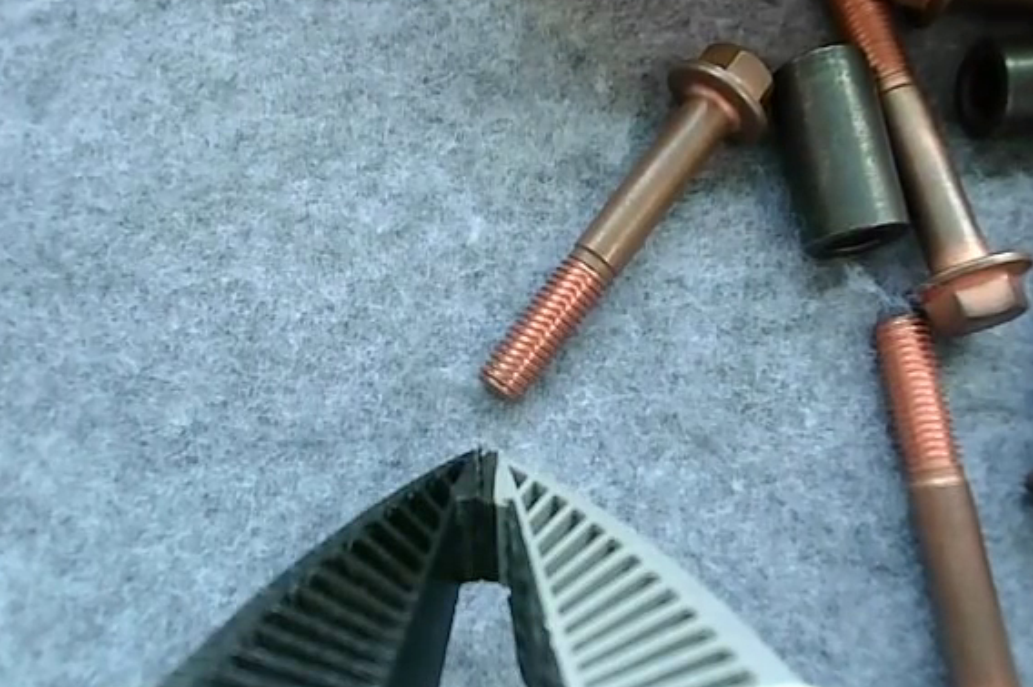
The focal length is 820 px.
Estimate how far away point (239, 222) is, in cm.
15.2
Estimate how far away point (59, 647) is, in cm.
13.7
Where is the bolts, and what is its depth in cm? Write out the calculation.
Location: (621, 231)
Endpoints: (498, 343), (756, 57)
Size in the image = sqrt((756 - 498)^2 + (343 - 57)^2) = 385 px
Physical size: about 6.7 cm
Distance = focal length * physical size / size in the image = 820 * 6.7 / 385 = 14.3 cm
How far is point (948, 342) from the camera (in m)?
0.146
